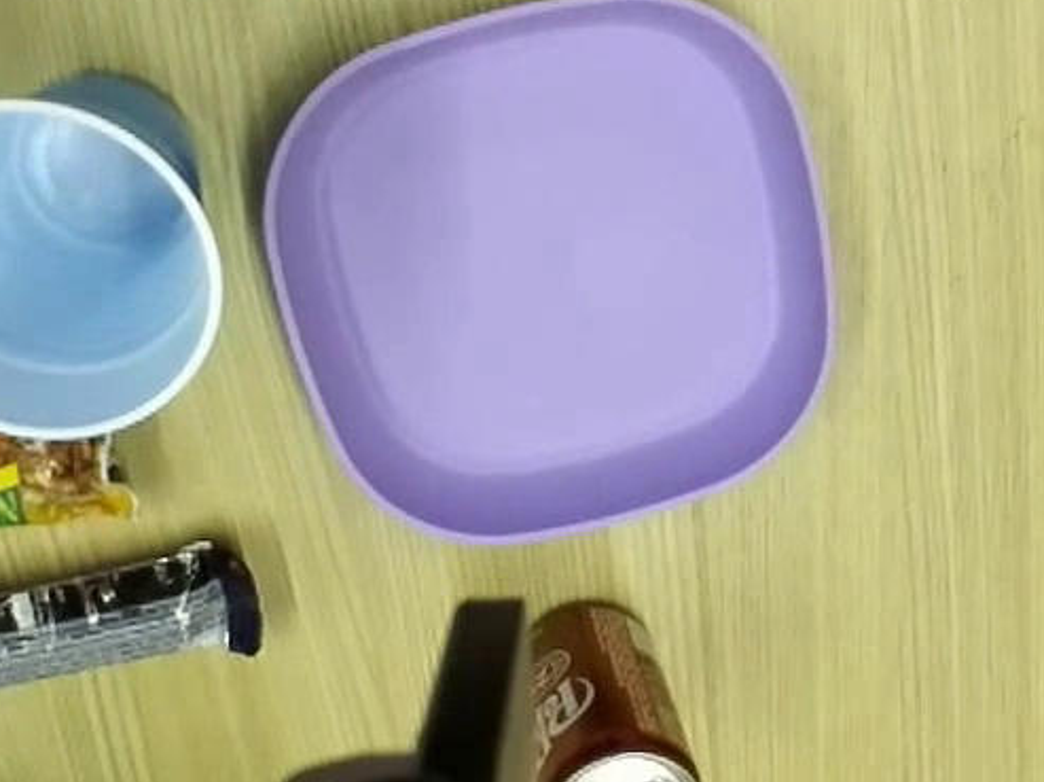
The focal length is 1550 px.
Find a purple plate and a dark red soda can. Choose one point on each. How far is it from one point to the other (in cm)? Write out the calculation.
Purple plate: pixel (560, 259), depth ≈ 54.6 cm
Dark red soda can: pixel (604, 708), depth ≈ 55.4 cm
Difference in the image plane ≈ 16.0 cm
Depth difference = 55.4 - 54.6 = 0.8 cm
Total distance = √(difference in the image plane² + depth difference²) = √(16.0² + 0.8²) = 16.0 cm
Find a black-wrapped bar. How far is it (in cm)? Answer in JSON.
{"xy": [28, 624], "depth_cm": 55.4}
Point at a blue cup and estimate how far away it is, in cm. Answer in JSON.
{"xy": [28, 259], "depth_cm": 47.1}
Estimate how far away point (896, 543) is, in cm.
62.4
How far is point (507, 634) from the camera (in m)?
0.15
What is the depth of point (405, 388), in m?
0.56
